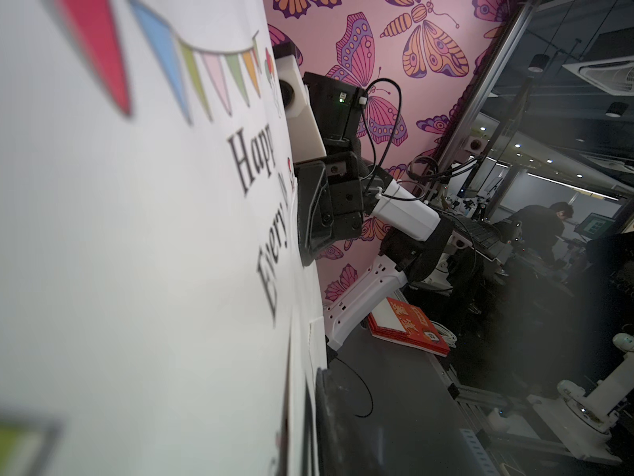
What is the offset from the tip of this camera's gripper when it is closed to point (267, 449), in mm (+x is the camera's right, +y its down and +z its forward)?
(-4, -1, -31)

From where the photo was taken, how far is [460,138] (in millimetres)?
693

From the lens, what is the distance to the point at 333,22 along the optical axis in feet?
1.891

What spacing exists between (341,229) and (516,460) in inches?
29.59

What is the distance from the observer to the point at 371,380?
0.676 meters

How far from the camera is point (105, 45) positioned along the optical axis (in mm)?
38

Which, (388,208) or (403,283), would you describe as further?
(403,283)

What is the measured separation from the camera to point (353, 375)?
0.666 meters

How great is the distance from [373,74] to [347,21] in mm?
117

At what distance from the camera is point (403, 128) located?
68.8 centimetres

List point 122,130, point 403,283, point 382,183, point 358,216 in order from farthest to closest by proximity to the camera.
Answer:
point 403,283, point 382,183, point 358,216, point 122,130

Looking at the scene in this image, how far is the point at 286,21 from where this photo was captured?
56.3cm

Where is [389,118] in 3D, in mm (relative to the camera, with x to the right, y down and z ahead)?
(175, -278, 674)

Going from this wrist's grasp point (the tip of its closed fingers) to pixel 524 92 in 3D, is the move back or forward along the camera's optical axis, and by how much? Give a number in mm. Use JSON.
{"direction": "forward", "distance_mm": 432}

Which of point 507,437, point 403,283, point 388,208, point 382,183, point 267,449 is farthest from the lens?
point 507,437

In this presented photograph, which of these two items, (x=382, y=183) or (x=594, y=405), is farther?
(x=594, y=405)

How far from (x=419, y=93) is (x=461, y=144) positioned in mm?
160

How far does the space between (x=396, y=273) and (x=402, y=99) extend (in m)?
0.407

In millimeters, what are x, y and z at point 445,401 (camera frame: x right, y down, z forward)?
(327, 392, 724)

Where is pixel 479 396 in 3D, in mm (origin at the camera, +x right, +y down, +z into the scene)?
(431, 397, 764)

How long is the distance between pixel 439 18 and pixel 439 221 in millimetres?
443

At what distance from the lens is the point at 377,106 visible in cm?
65.9

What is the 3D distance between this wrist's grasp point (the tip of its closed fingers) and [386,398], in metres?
0.652

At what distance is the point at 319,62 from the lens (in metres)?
0.603

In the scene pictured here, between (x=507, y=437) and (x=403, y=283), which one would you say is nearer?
(x=403, y=283)

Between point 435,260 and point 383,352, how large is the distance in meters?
0.384

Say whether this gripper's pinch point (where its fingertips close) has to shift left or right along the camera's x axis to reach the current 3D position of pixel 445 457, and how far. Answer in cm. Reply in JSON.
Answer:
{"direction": "right", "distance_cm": 27.2}
